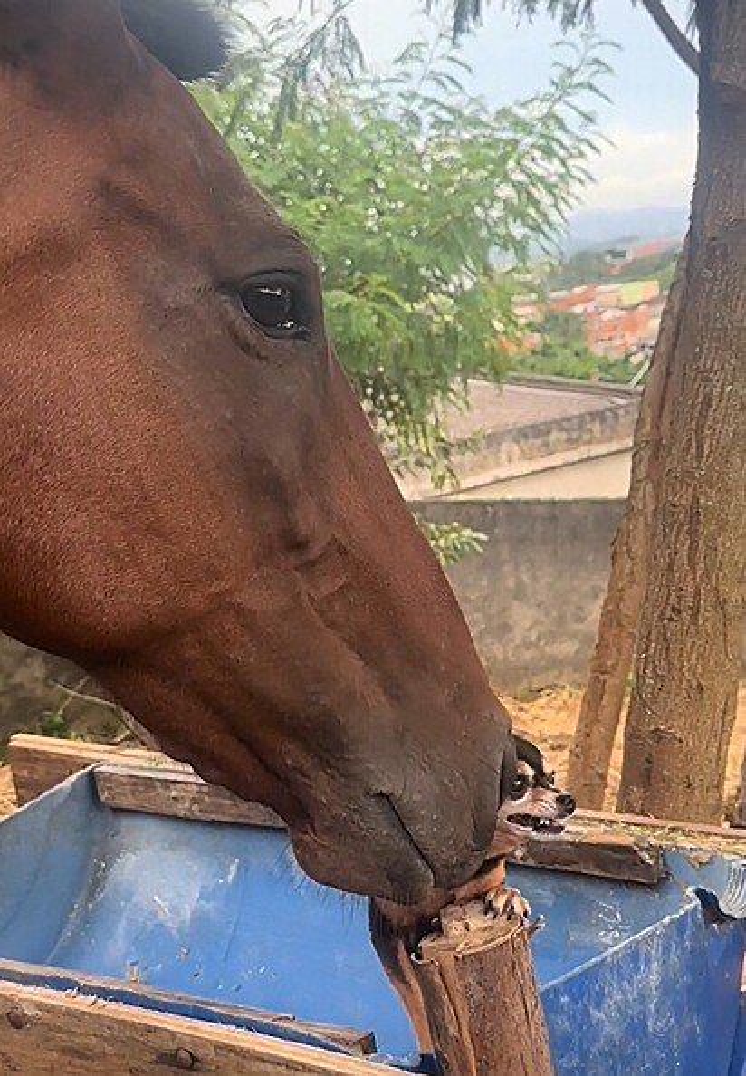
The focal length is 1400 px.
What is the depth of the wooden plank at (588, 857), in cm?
248.4
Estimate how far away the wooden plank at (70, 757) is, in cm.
329.0
